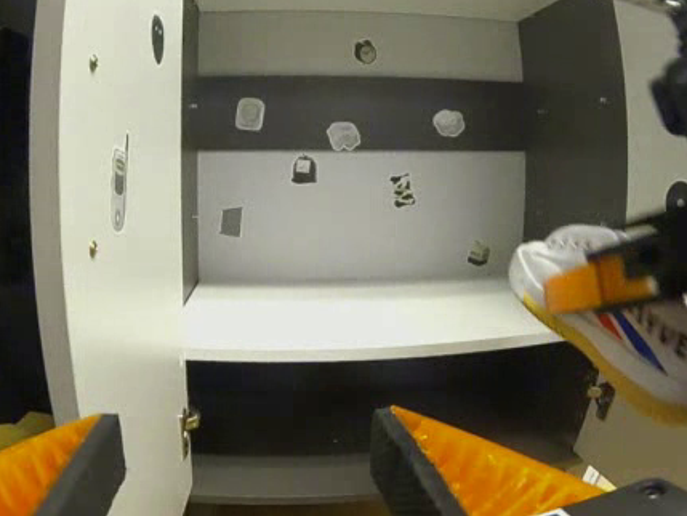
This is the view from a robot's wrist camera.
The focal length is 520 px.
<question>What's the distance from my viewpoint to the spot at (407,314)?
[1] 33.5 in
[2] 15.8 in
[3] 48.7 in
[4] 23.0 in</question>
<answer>4</answer>
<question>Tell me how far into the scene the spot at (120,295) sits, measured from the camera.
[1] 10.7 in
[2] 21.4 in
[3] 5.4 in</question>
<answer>1</answer>
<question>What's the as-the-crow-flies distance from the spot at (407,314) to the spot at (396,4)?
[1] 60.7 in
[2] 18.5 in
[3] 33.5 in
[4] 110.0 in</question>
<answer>2</answer>
